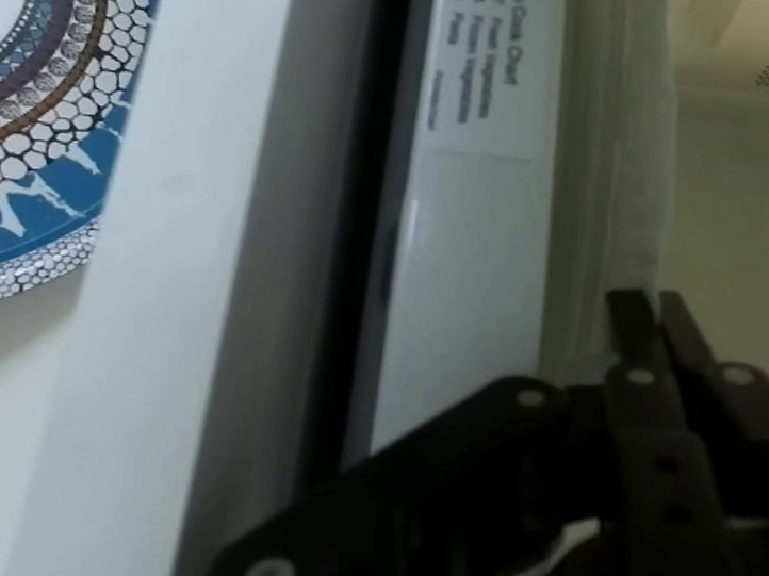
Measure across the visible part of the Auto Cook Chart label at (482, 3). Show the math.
Real size ≈ 2.9 cm
Endpoints: (435, 0), (565, 11)
Size in the image = √((565 − 435)² + (11 − 0)²) = 130 px
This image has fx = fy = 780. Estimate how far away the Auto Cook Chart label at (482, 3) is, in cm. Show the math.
Depth = focal length × real size ÷ size in the image = 780 × 2.9 ÷ 130 = 17.4 cm
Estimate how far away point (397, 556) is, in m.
0.088
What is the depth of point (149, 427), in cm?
9.8
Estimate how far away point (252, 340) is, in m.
0.114
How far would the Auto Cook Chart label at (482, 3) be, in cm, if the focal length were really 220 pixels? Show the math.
Depth = focal length × real size ÷ size in the image = 220 × 2.9 ÷ 130 = 4.9 cm
